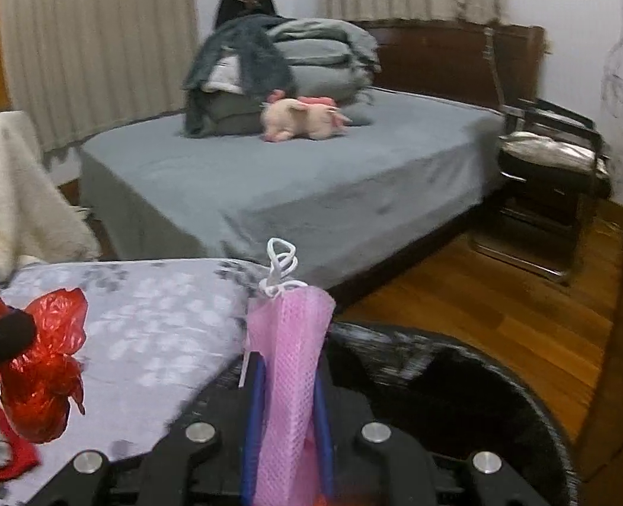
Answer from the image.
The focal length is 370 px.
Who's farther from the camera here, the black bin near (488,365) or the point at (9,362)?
Probably the black bin near (488,365).
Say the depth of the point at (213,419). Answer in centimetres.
8 cm or so.
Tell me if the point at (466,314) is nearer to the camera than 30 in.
No
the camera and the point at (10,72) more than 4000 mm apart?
No
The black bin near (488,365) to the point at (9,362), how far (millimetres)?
363 mm
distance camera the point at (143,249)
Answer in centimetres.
About 116 cm.
